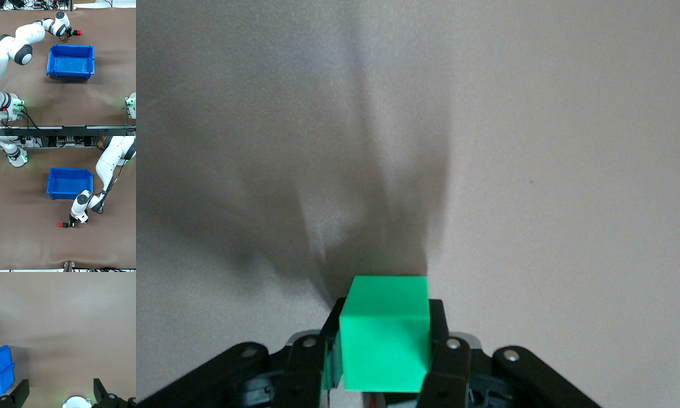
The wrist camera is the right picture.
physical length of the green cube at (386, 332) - 48 mm
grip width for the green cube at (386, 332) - 33 mm
